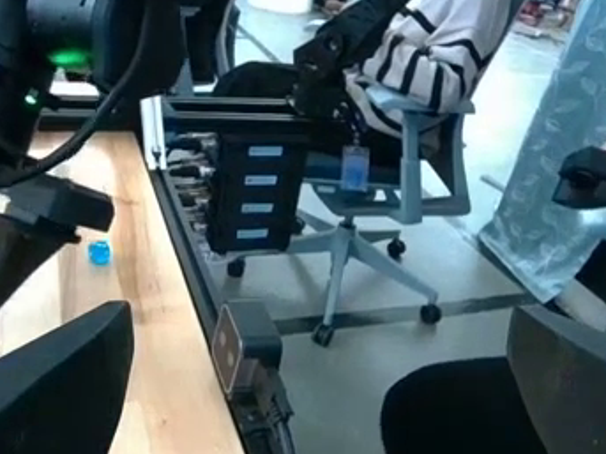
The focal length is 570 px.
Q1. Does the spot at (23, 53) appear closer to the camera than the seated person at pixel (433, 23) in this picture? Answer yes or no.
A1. yes

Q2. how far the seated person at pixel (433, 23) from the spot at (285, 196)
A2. My estimate is 80.7 cm.

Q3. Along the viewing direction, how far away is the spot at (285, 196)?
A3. The depth is 84.5 cm.

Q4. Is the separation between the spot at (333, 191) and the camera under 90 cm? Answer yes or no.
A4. no

